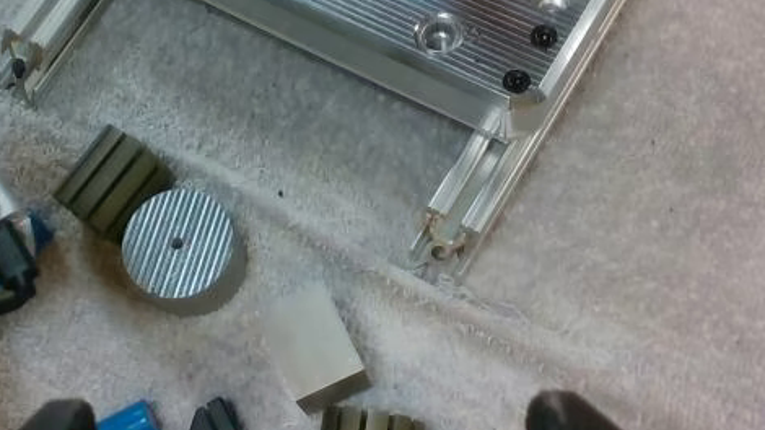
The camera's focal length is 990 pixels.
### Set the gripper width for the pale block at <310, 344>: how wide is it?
1.2 inches

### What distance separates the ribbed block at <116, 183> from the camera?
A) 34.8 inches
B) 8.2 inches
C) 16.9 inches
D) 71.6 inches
C)

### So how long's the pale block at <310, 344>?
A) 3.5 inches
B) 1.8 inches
B)

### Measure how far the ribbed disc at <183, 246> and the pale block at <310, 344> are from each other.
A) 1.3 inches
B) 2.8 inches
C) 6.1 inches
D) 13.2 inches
B)

